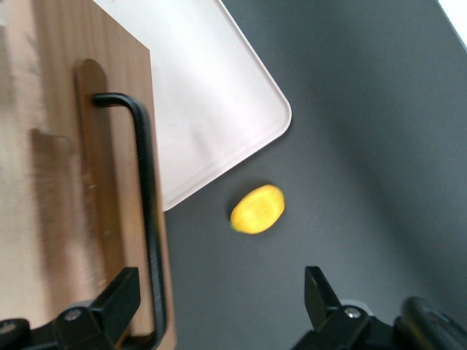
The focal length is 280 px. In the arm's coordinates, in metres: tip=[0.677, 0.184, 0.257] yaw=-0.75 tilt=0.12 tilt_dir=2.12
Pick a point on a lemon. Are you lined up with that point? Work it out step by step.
Lemon: at (261, 207)
Where the gripper would land: (251, 196)
Error right in the picture ≈ 0.014 m
Error up in the picture ≈ -0.015 m
Picture right, in the arm's axes = (cos(yaw), sin(yaw)) = (cos(-0.75), sin(-0.75)) = (0.732, -0.682)
Picture up, in the arm's axes = (-sin(yaw), cos(yaw)) = (0.682, 0.732)
Move = error right * picture right + error up * picture up = 0.014 * (0.732, -0.682) + (-0.015) * (0.682, 0.732) = (0.000, -0.021) m
Goal = tip + move = (0.677, 0.184) + (0.000, -0.021) = (0.677, 0.163) m
Distance to move = sqrt(0.000^2 + (-0.021)^2) = 0.021 m
Lined up (within 0.02 m)? 0.021 >= 0.02, so no
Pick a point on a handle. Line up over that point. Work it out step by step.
Handle: at (106, 100)
Where the gripper would land: (251, 196)
Error right in the picture ≈ -0.079 m
Error up in the picture ≈ 0.101 m
Picture right, in the arm's axes = (cos(yaw), sin(yaw)) = (cos(-0.75), sin(-0.75)) = (0.732, -0.682)
Picture up, in the arm's axes = (-sin(yaw), cos(yaw)) = (0.682, 0.732)
Move = error right * picture right + error up * picture up = -0.079 * (0.732, -0.682) + 0.101 * (0.682, 0.732) = (0.011, 0.128) m
Goal = tip + move = (0.677, 0.184) + (0.011, 0.128) = (0.688, 0.312) m
Distance to move = sqrt(0.011^2 + 0.128^2) = 0.128 m
Lined up already (within 0.02 m)? 0.128 >= 0.02, so no
